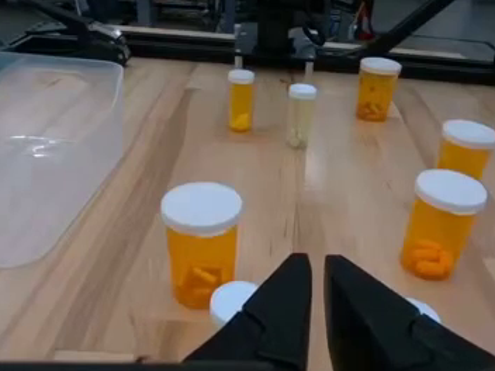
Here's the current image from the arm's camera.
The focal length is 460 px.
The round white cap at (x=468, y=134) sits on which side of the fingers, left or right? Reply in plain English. From the hand's current position, the round white cap at (x=468, y=134) is to the right.
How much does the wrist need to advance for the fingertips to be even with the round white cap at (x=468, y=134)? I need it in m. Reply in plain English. The approach depth from the fingertips to the round white cap at (x=468, y=134) is about 0.270 m.
